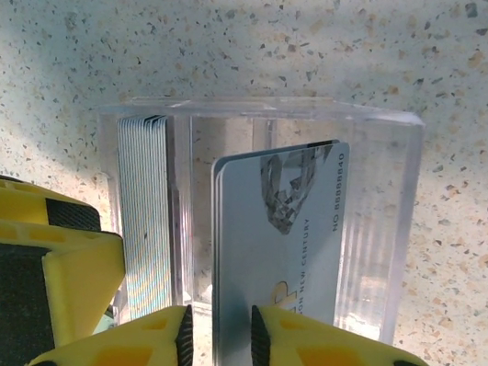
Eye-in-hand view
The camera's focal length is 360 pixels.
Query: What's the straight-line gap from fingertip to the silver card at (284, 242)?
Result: roughly 2.9 centimetres
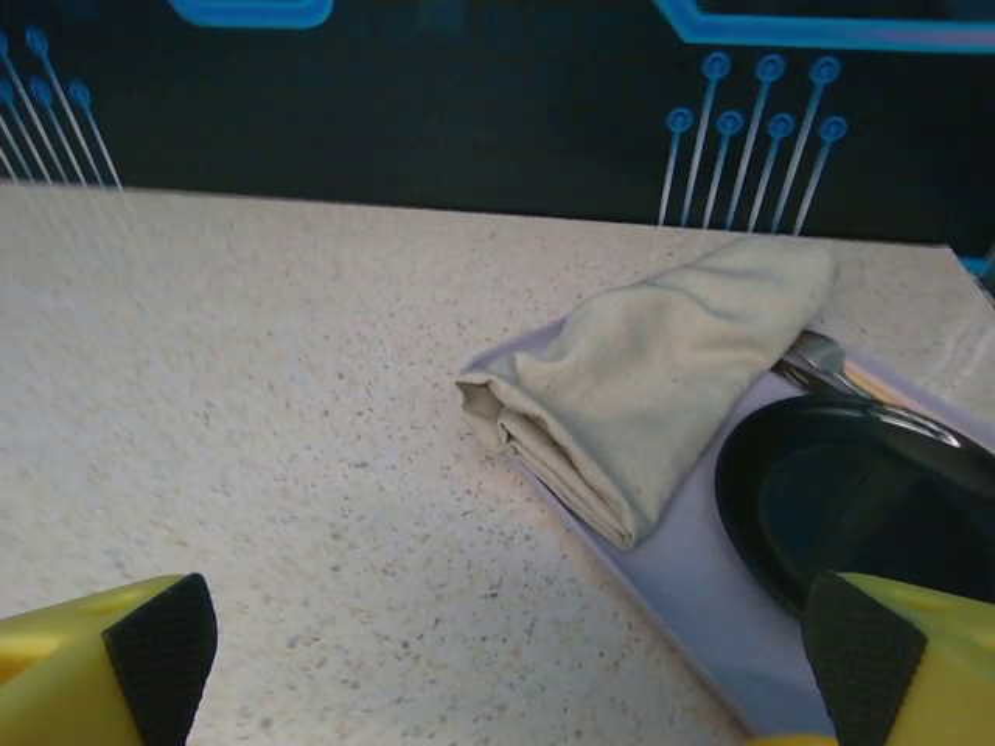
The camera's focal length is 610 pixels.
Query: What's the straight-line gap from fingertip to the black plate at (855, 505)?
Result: roughly 25.5 centimetres
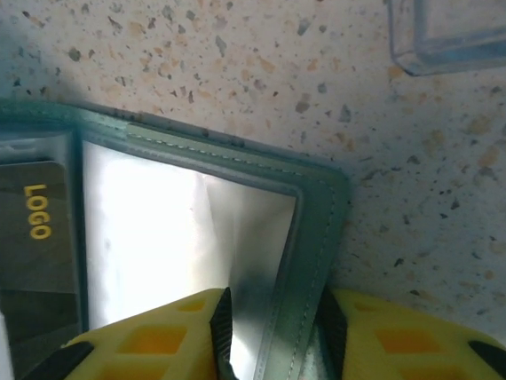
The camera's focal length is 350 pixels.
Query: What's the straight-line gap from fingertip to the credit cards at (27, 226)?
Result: roughly 7.2 centimetres
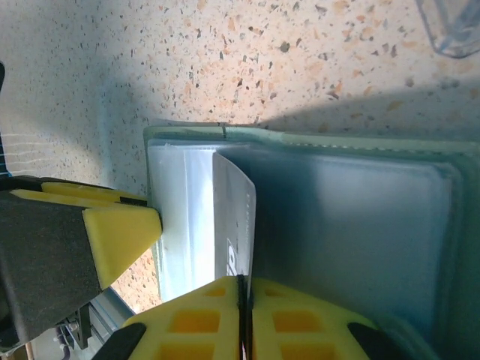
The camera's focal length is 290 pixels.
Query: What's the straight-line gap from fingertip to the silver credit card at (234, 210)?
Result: roughly 3.2 centimetres
